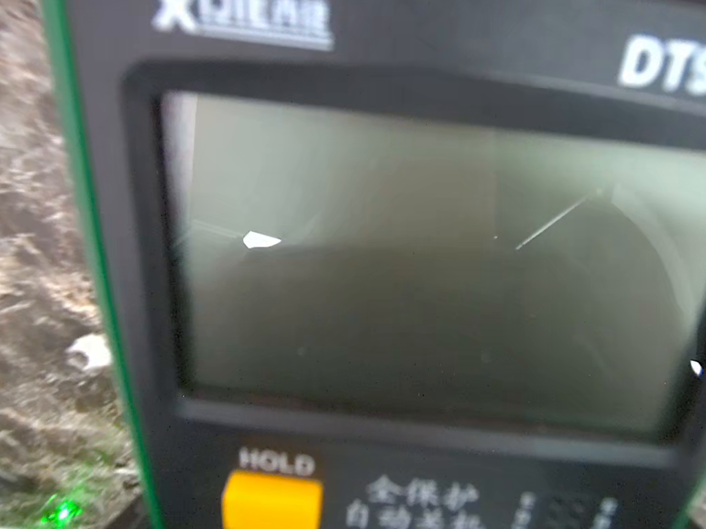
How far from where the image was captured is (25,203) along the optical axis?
129 millimetres

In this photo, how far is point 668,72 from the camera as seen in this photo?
41mm

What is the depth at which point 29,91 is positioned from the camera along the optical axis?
0.382 ft

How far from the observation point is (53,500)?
176 millimetres

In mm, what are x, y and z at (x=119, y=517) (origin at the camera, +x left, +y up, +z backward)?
(33, -34, -74)

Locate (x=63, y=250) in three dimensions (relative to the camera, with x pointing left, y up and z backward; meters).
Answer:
(0.077, 0.004, -0.134)

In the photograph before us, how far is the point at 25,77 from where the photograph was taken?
0.115m

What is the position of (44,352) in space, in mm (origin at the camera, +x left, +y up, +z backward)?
(90, -24, -149)

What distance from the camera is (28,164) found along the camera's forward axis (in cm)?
12.4

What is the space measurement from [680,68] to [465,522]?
0.177 feet

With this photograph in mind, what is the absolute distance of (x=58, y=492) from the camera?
17.4 centimetres

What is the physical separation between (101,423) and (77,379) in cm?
1.6

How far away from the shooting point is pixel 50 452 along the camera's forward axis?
0.545 feet

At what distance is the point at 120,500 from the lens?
174mm
